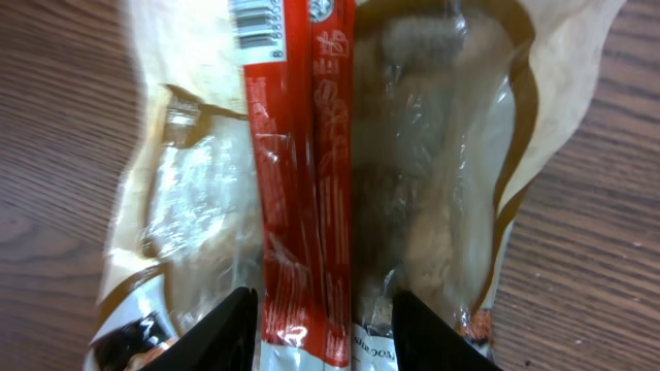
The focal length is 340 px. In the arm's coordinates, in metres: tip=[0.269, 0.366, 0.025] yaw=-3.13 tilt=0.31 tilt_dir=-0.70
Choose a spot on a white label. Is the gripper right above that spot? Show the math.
White label: pixel (266, 45)
Going straight down, the gripper lands at: (326, 306)
Offset right in the picture ~ -0.015 m
Offset up in the picture ~ 0.070 m
Picture right, in the arm's axes = (cos(yaw), sin(yaw)) = (cos(-3.13), sin(-3.13)) = (-1.000, -0.012)
Picture up, in the arm's axes = (-sin(yaw), cos(yaw)) = (0.012, -1.000)
Move = offset right * picture right + offset up * picture up = -0.015 * (-1.000, -0.012) + 0.070 * (0.012, -1.000) = (0.016, -0.070) m
Target = tip + move = (0.269, 0.366) + (0.016, -0.070) = (0.285, 0.296) m
Length of the move = sqrt(0.016**2 + (-0.070)**2) = 0.072 m
Lined up (within 0.02 m)? 0.072 >= 0.02, so no
